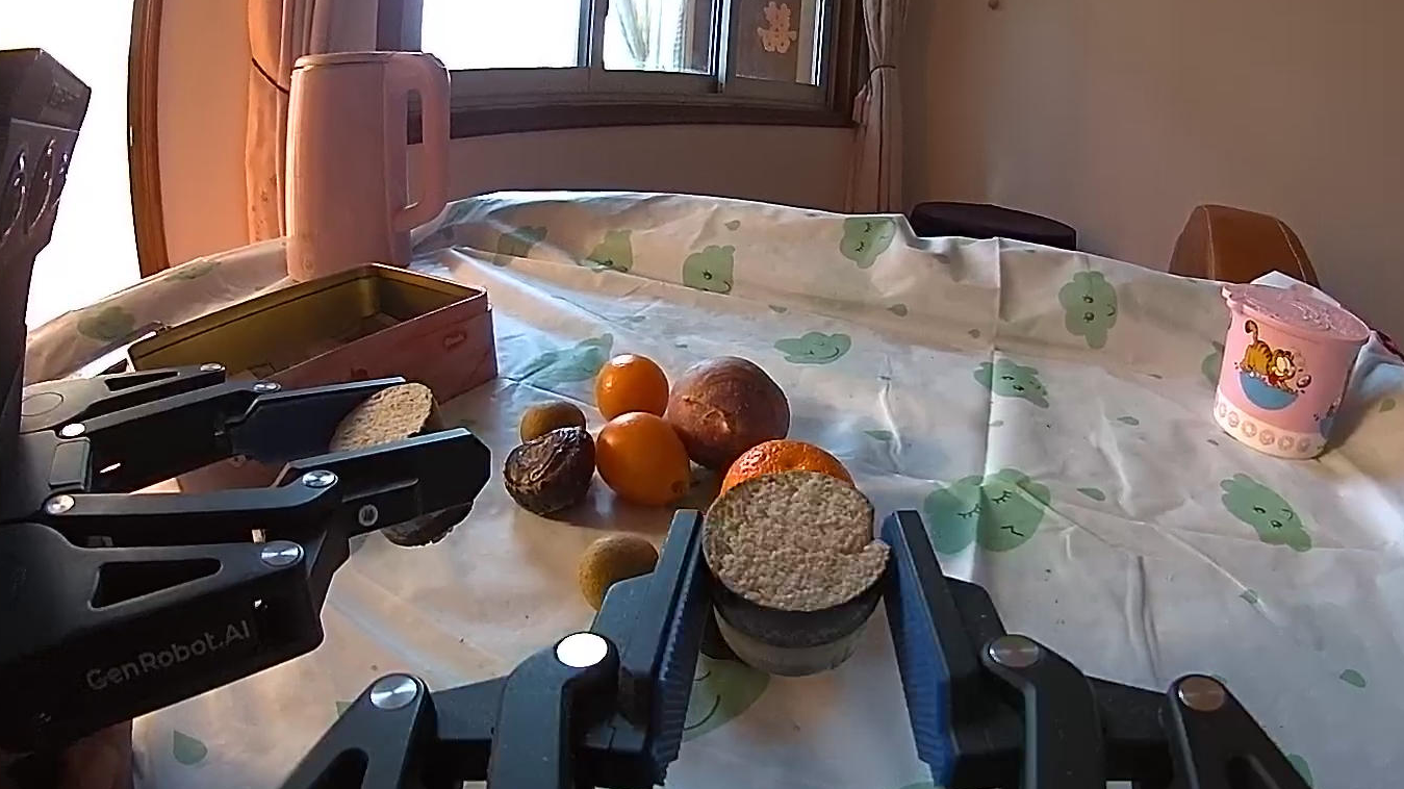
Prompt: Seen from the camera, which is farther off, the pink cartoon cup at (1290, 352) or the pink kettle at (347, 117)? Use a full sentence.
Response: Checking the pink cartoon cup at (1290, 352) against the pink kettle at (347, 117), the farther from the camera turns out to be the pink kettle.

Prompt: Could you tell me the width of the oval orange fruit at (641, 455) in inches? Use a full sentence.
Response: The oval orange fruit at (641, 455) has a width of 1.4 inches.

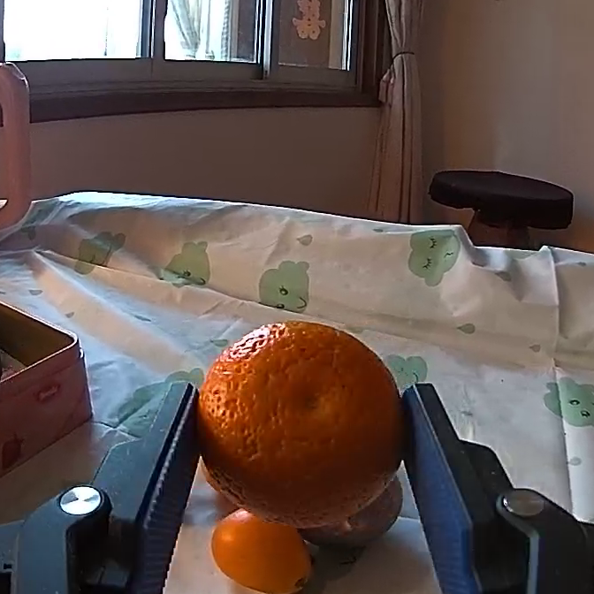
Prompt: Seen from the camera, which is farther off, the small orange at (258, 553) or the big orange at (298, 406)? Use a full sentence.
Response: Checking the small orange at (258, 553) against the big orange at (298, 406), the farther from the camera turns out to be the small orange.

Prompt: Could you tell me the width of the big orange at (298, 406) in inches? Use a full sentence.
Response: The big orange at (298, 406) has a width of 1.6 inches.

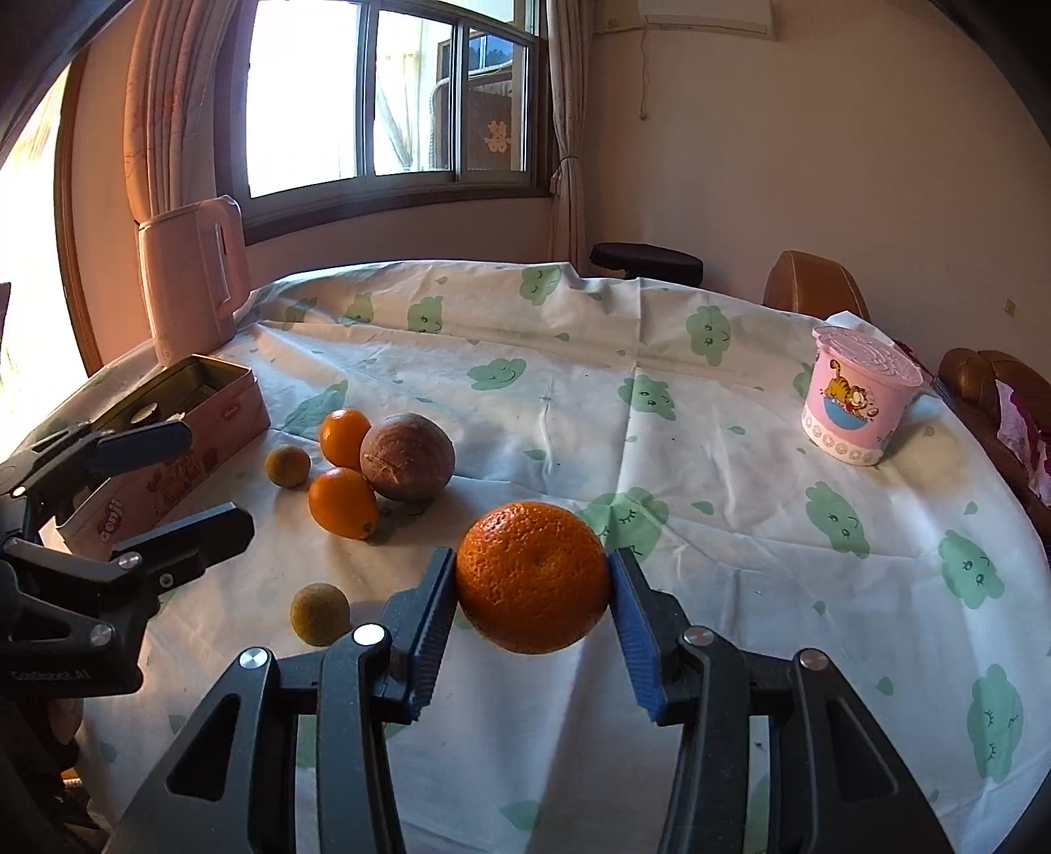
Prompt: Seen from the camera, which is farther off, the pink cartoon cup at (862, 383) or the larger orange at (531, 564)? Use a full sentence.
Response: Checking the pink cartoon cup at (862, 383) against the larger orange at (531, 564), the farther from the camera turns out to be the pink cartoon cup.

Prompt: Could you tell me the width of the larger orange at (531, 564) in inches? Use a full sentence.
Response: The larger orange at (531, 564) has a width of 1.6 inches.

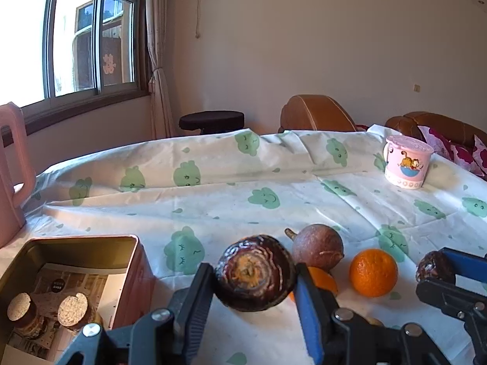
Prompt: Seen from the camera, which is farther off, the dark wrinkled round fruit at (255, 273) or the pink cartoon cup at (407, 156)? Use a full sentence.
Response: Checking the dark wrinkled round fruit at (255, 273) against the pink cartoon cup at (407, 156), the farther from the camera turns out to be the pink cartoon cup.

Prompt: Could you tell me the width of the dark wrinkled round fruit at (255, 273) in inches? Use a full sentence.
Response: The dark wrinkled round fruit at (255, 273) has a width of 1.6 inches.

